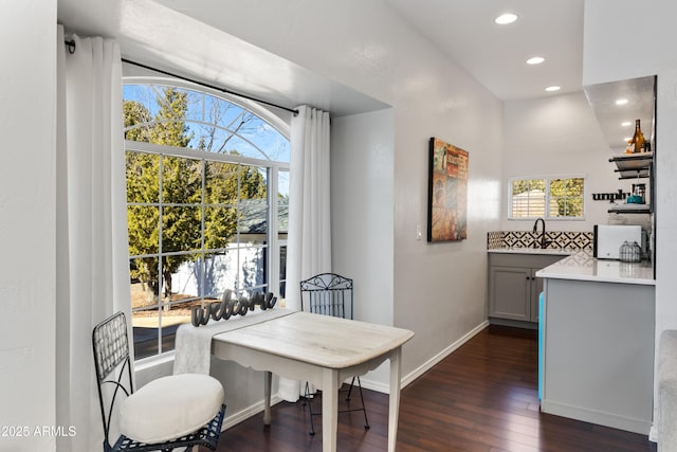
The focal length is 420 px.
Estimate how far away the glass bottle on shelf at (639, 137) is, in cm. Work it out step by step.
Opposite edges: (638, 118), (638, 152)
True span ≈ 29.0 cm
Apparent span = 152 - 118 = 34 px
Depth = focal length * true span / apparent span = 420 * 29.0 / 34 = 358.2 cm
